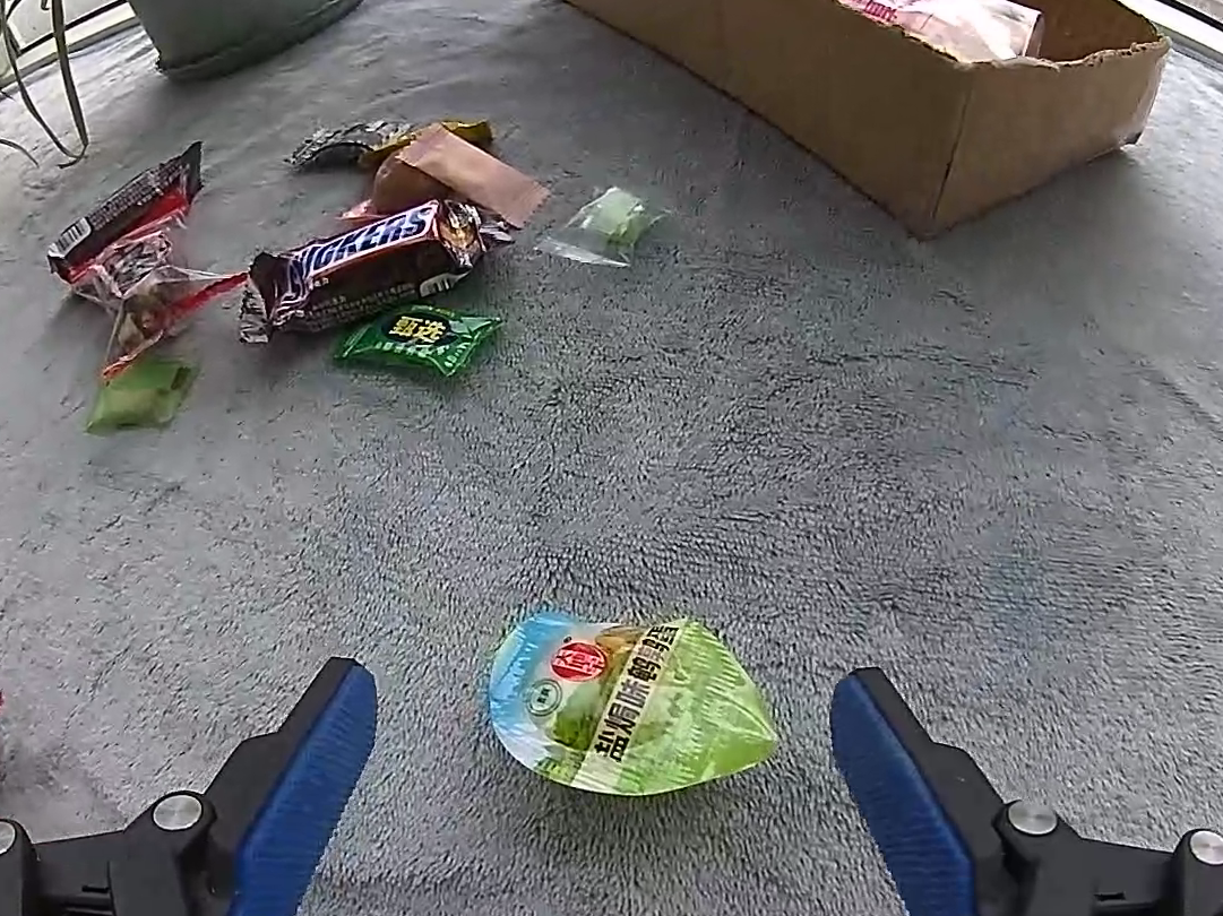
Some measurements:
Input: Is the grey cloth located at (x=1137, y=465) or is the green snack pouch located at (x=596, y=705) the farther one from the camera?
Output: The grey cloth.
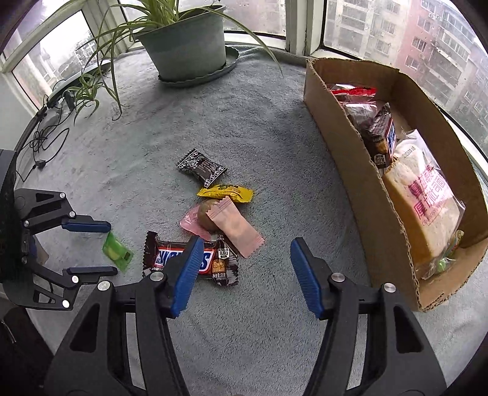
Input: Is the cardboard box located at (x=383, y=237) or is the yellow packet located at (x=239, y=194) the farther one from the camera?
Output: The yellow packet.
